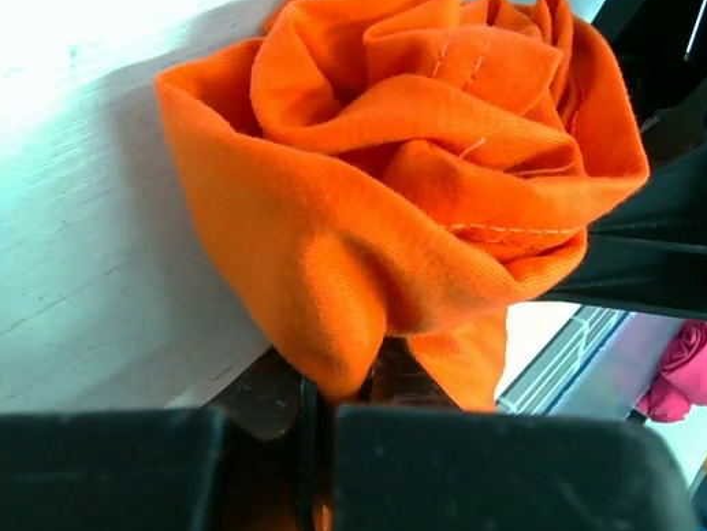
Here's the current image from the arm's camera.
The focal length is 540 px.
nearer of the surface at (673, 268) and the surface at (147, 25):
The surface at (147, 25).
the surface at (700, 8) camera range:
14.1 cm.
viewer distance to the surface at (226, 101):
10.0 cm.
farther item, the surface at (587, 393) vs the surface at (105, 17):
The surface at (587, 393).
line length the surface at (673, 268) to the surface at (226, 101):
13.2 cm.
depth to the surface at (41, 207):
9.5 cm.
